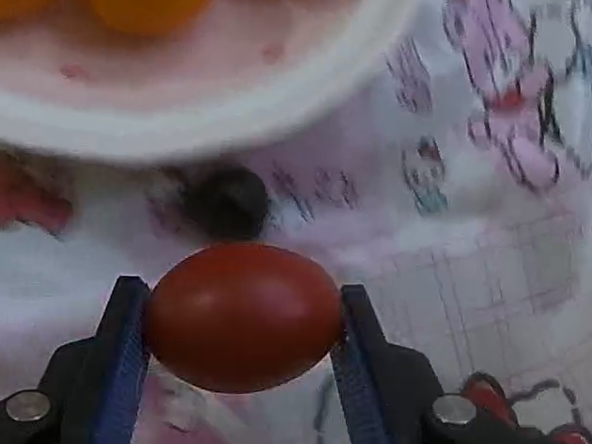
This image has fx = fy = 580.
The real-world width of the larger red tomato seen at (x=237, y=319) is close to 37 mm.
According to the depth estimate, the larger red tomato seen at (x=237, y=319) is 101 mm from the camera.
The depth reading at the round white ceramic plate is 170 mm.
